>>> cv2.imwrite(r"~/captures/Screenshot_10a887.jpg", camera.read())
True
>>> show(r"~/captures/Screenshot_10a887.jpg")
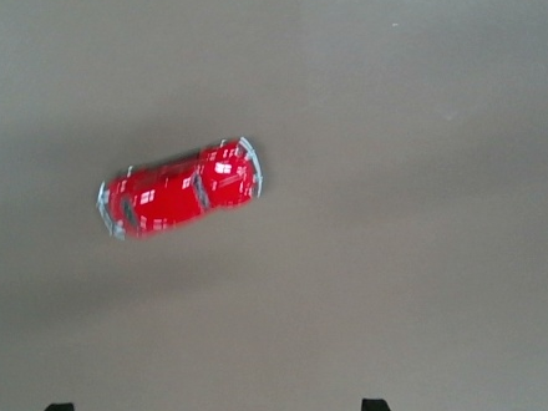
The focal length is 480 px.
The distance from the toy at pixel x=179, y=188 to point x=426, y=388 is 29.2 cm.
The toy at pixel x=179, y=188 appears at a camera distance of 32.2 cm.
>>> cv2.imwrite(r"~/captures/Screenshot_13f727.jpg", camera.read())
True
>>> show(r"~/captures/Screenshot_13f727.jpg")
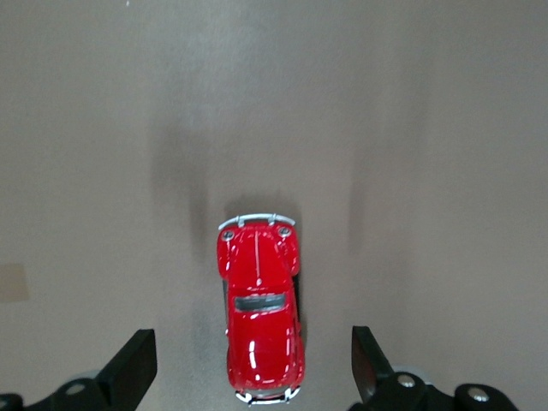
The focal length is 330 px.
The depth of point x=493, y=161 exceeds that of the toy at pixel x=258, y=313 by 2.7 cm.
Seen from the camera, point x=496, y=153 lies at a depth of 19.8 cm.
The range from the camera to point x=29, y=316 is 19.6 cm.
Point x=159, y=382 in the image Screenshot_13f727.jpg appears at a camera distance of 20.6 cm.
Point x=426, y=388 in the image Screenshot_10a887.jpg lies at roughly 43.6 cm from the camera.
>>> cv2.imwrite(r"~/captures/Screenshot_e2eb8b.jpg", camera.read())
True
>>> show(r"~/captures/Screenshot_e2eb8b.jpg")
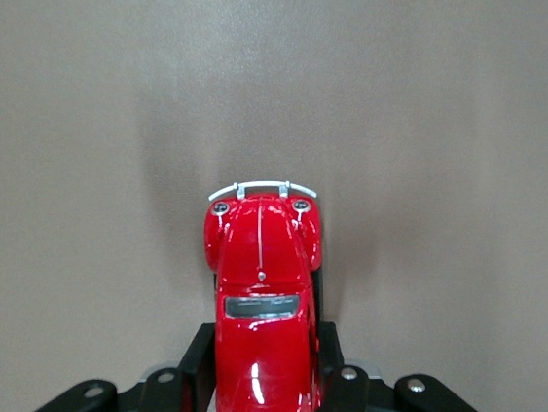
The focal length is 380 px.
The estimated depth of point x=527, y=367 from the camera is 16.4 cm.
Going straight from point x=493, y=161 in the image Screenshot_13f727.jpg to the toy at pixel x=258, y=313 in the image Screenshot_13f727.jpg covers 16.5 cm.
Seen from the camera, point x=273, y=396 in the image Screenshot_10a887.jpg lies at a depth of 41.9 cm.
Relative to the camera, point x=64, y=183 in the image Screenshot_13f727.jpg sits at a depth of 18.7 cm.
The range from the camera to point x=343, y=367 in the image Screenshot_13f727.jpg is 21.1 cm.
